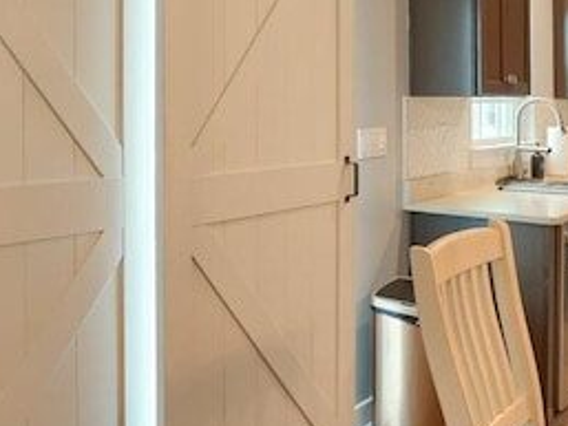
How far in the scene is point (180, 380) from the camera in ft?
6.83

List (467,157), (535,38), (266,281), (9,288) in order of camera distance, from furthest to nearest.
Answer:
(535,38) → (467,157) → (266,281) → (9,288)

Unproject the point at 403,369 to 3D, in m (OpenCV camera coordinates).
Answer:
(0.46, 0.61, 2.94)

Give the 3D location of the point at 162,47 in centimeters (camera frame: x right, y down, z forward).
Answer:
(-34, -47, 189)

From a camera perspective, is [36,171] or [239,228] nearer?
[36,171]

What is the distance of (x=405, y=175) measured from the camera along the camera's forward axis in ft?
10.7

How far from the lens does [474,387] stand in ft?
5.25

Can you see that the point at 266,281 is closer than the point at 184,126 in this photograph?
No

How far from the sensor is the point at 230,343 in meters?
2.28

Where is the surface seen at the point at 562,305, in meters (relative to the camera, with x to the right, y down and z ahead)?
(1.14, 0.36, 3.11)

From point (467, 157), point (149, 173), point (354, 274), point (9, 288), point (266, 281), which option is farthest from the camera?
point (467, 157)

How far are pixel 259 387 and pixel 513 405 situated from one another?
2.97 feet

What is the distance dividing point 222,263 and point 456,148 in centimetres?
188

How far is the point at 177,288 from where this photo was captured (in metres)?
2.04

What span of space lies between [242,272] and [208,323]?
0.68 feet

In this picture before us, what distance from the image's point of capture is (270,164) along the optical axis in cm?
236

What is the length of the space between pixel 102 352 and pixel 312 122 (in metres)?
1.10

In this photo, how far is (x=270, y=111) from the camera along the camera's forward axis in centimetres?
233

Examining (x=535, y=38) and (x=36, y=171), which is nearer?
(x=36, y=171)

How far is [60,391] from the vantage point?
1860mm

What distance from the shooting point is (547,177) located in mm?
4385

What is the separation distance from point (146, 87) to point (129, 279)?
0.56 meters

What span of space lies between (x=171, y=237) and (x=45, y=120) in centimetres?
50
